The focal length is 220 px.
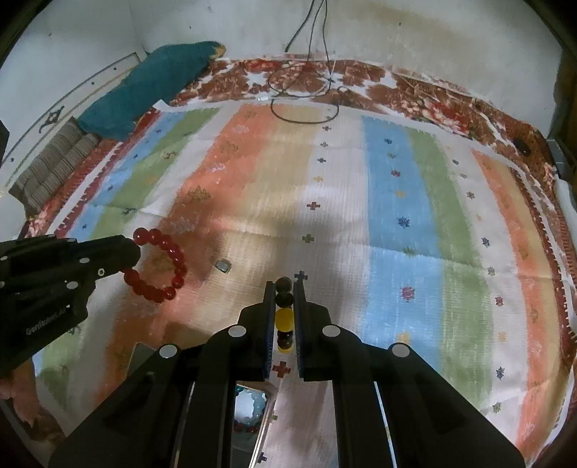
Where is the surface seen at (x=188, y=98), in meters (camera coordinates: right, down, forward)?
(-0.342, -0.467, 0.607)

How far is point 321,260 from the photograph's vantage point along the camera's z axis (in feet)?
0.915

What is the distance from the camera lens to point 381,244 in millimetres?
287

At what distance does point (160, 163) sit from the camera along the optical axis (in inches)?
16.25

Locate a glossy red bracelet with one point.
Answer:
(158, 265)

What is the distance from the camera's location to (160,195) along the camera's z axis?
35.5cm

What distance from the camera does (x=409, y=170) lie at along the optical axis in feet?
1.239

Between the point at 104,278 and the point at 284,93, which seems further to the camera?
the point at 284,93

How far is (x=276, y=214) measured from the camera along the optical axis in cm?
32.4

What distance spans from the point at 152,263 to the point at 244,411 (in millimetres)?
231

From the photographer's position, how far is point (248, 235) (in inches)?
12.04

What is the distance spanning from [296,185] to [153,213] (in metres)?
0.247

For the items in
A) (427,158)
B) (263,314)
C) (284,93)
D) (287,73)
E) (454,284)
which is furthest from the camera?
(287,73)

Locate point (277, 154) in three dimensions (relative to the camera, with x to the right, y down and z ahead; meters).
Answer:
(-0.021, -0.150, 0.402)

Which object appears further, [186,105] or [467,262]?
[186,105]

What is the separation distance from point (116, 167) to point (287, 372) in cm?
58.7

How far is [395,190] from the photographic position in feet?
1.135

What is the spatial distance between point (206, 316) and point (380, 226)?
0.266 meters
